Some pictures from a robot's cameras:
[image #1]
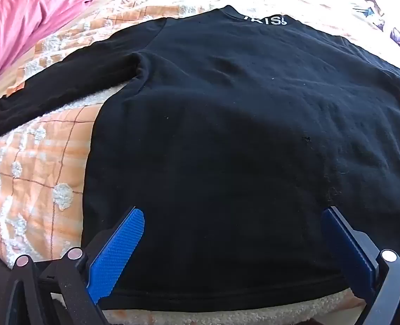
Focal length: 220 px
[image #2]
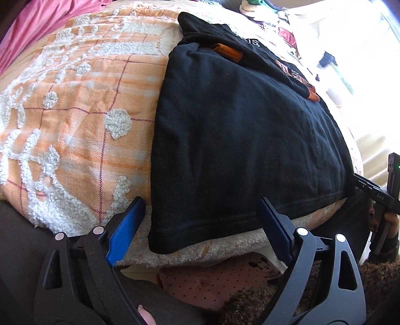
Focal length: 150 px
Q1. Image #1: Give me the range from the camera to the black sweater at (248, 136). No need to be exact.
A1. 7 inches

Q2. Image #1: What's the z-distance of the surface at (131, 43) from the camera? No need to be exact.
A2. 11 inches

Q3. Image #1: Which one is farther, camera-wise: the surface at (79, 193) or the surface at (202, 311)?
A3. the surface at (79, 193)

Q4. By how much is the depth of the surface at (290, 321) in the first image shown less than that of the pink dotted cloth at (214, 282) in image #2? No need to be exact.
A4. 5 inches

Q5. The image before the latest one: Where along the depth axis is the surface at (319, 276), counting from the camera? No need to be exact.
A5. 5 inches

